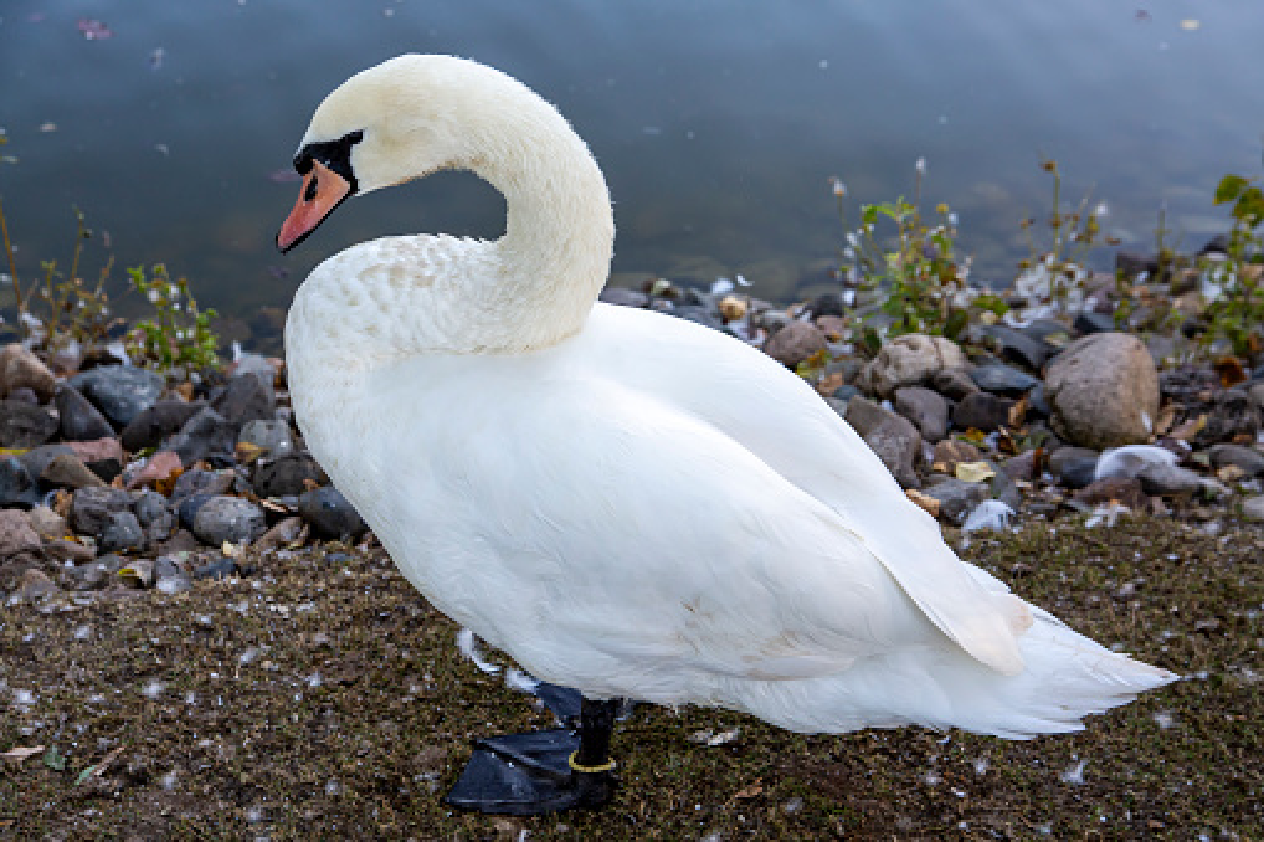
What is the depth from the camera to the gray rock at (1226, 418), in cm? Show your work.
Edges: (1206, 418), (1263, 418)
Physical size across the view ≈ 24.7 cm
Apparent size = 1263 - 1206 = 57 px
Focal length ≈ 1240 px
Distance from the camera = focal length * physical size / apparent size = 1240 * 24.7 / 57 = 537.3 cm
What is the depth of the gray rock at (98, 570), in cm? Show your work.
Edges: (62, 578), (126, 560)
Physical size across the view ≈ 23.1 cm
Apparent size = sqrt((126 - 62)^2 + (578 - 560)^2) = 66 px
Distance from the camera = focal length * physical size / apparent size = 1240 * 23.1 / 66 = 434.0 cm
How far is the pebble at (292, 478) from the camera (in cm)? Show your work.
Edges: (253, 487), (320, 468)
Physical size across the view ≈ 27.6 cm
Apparent size = sqrt((320 - 253)^2 + (487 - 468)^2) = 70 px
Distance from the camera = focal length * physical size / apparent size = 1240 * 27.6 / 70 = 488.9 cm
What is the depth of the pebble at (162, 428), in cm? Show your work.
Edges: (130, 452), (197, 402)
Physical size across the view ≈ 36.0 cm
Apparent size = sqrt((197 - 130)^2 + (452 - 402)^2) = 84 px
Distance from the camera = focal length * physical size / apparent size = 1240 * 36.0 / 84 = 531.4 cm
